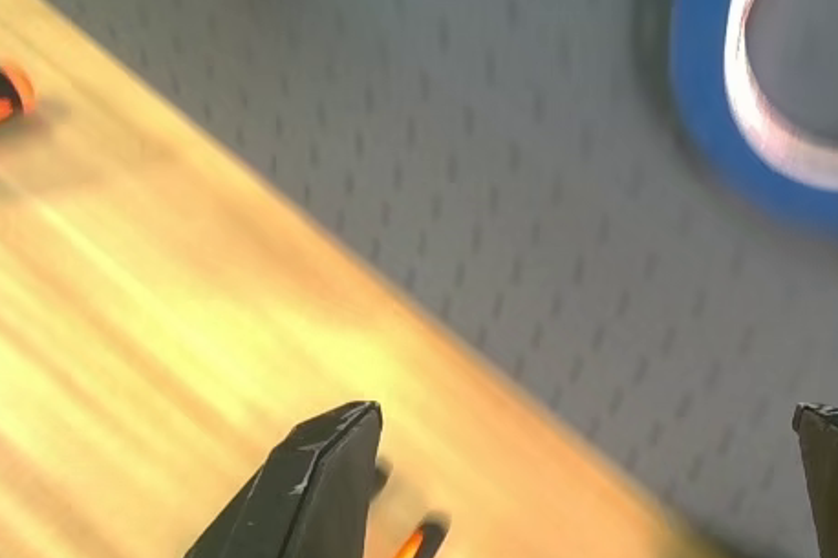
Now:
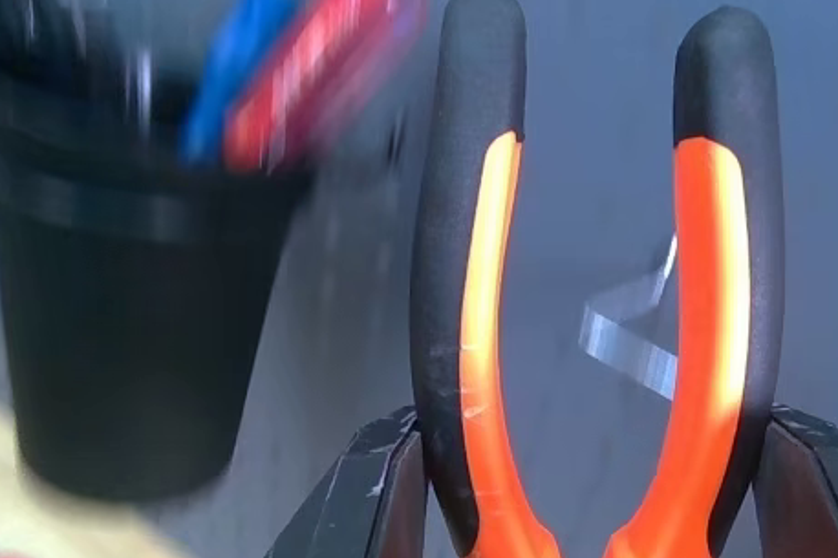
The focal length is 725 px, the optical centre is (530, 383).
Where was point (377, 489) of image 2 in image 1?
on the gripper
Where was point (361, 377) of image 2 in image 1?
out of view
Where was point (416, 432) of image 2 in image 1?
on the gripper
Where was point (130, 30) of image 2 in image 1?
out of view
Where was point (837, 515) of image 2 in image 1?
on the gripper
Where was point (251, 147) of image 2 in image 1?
out of view
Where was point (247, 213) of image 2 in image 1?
out of view
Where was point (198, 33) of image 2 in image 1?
out of view
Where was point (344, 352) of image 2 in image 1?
out of view
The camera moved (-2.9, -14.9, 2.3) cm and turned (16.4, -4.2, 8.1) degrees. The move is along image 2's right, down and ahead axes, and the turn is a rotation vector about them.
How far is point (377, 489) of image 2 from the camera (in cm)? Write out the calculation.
In image 1: it moves with the camera, so can't triangulate
Depth by eye ≈ 10.2 cm
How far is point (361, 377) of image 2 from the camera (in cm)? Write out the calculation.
In image 1: out of view, so can't triangulate
Depth by eye ≈ 28.9 cm
